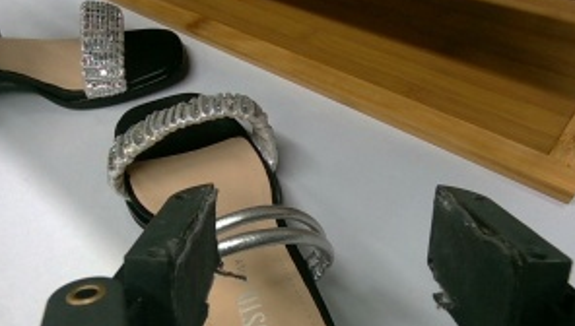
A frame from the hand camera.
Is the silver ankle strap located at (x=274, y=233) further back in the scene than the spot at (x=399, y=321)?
No
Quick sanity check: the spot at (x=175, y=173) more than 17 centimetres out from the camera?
Yes
